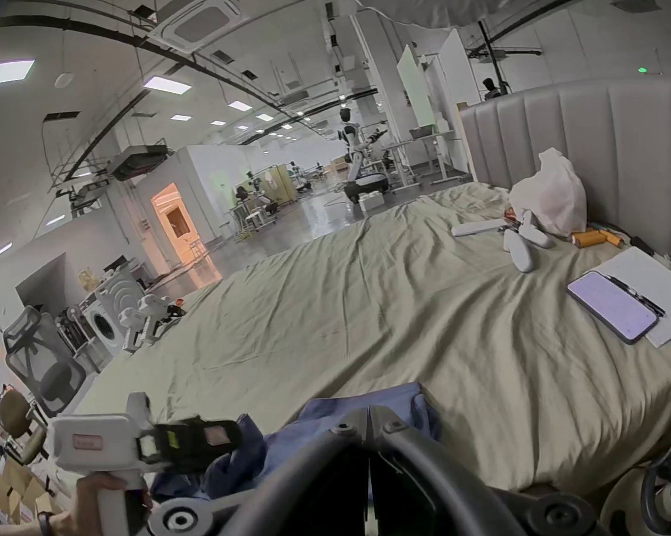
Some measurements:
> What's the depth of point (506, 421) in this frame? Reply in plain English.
The picture puts point (506, 421) at a depth of 217 mm.
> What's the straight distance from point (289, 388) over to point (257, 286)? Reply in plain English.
The vector from point (289, 388) to point (257, 286) has a length of 589 mm.
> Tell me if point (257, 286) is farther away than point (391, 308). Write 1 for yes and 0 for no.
1
